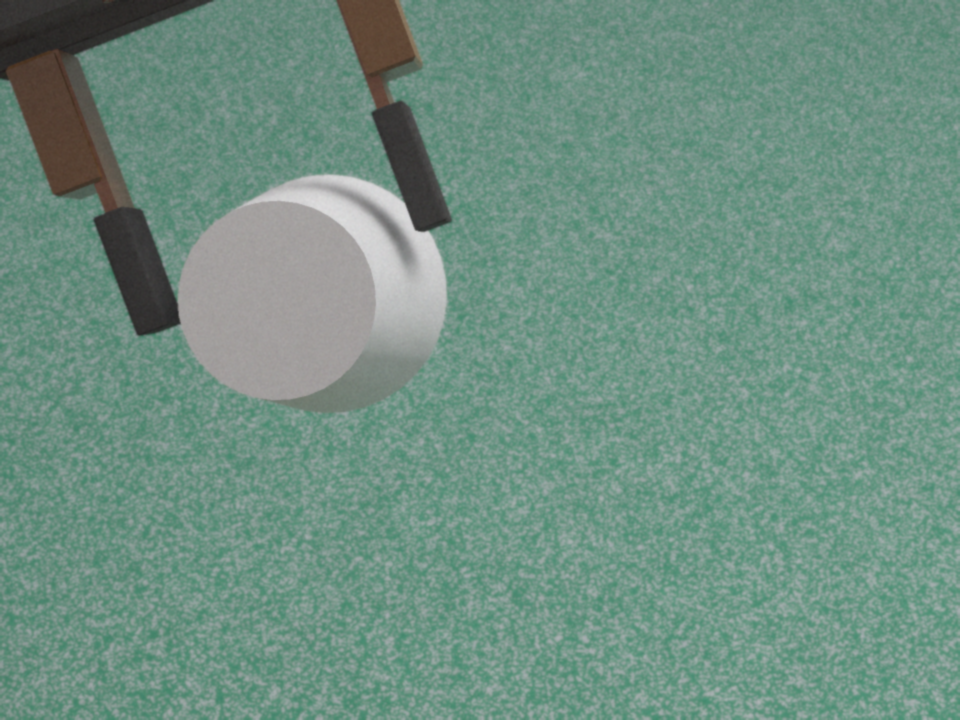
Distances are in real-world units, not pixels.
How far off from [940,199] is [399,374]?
79.61 inches

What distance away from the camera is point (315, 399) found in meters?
0.534

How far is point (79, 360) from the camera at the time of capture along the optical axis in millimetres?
2239

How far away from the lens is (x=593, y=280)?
2369mm

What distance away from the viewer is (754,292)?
2.353 m

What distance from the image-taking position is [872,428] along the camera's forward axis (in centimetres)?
216.0

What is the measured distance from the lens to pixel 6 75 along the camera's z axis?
56.3cm

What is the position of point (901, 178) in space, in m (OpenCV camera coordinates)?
(0.522, -0.225, 2.549)

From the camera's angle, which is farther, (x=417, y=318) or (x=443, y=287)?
(x=443, y=287)

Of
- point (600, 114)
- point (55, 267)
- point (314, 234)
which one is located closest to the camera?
point (314, 234)

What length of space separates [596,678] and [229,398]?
0.550 m

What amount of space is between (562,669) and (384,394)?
1309 mm

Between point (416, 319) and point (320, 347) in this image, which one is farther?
point (416, 319)

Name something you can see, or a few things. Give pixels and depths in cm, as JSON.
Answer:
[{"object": "cup", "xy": [314, 295], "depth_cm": 51.2}]

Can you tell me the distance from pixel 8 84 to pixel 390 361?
226.4 cm

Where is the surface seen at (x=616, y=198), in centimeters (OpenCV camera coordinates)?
(16.6, -19.7, 250.7)

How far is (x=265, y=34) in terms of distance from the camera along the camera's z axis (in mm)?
2827

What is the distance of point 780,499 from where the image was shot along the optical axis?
6.786 feet
